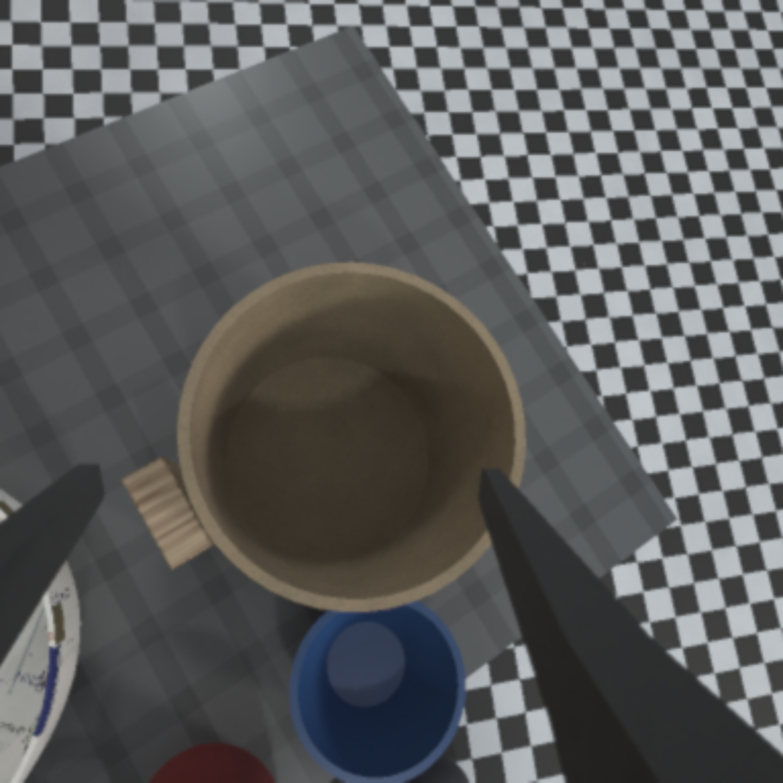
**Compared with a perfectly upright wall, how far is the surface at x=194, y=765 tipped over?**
2°

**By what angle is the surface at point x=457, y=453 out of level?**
89°

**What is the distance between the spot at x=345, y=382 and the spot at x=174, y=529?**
12.9 cm

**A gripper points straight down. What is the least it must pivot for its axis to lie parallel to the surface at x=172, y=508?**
90°

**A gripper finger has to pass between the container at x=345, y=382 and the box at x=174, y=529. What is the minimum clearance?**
0.7 cm

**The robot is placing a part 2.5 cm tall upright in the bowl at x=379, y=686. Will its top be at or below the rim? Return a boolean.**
true

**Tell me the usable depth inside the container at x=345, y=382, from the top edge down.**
11.6 cm

